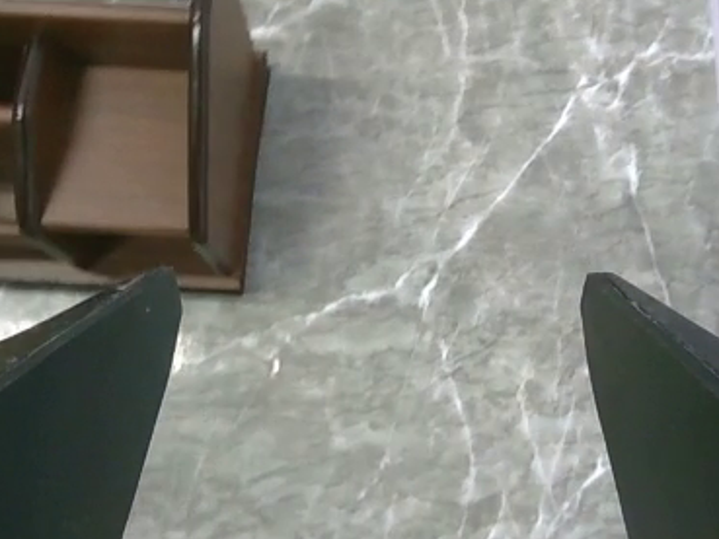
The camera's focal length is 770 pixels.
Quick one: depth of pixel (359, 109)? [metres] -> About 0.454 m.
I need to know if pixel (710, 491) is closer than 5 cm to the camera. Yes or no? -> no
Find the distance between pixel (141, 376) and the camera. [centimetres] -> Depth: 13.4 cm.
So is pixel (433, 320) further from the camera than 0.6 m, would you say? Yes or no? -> no
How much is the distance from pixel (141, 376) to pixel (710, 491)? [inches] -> Roughly 3.5 in.
